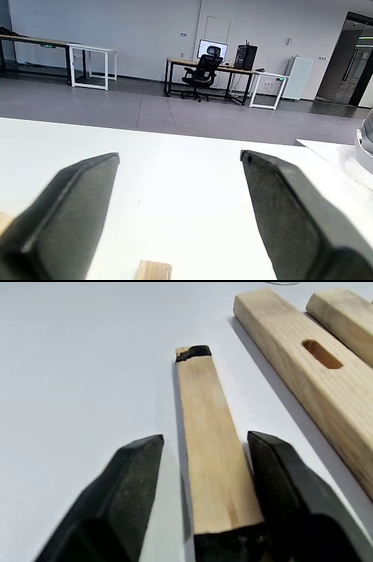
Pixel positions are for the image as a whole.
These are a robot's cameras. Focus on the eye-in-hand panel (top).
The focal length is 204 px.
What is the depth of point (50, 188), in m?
0.062
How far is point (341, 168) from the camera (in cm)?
37.0
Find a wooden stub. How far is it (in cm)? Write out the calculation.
Position in the image: (154, 270)
Edge pixels: (137, 269), (171, 269)
Size in the image = 171 − 137 = 34 px
Real size ≈ 2.6 cm
Depth = focal length × real size ÷ size in the image = 204 × 2.6 ÷ 34 = 15.6 cm
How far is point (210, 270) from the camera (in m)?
0.174
